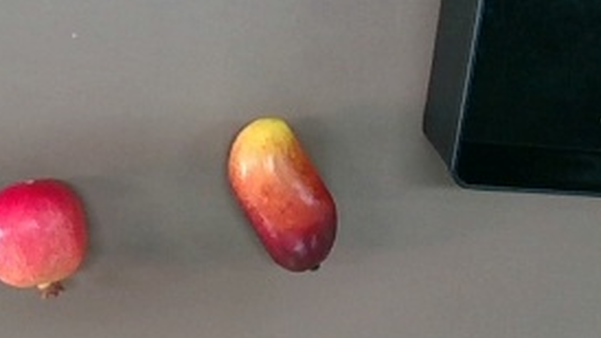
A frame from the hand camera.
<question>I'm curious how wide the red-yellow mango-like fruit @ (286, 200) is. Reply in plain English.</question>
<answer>It measures about 0.060 meters.</answer>
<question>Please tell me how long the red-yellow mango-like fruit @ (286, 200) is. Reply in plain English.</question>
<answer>Approximately 0.114 meters.</answer>
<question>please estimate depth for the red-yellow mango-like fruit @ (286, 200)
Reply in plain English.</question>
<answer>It's 0.619 meters away.</answer>
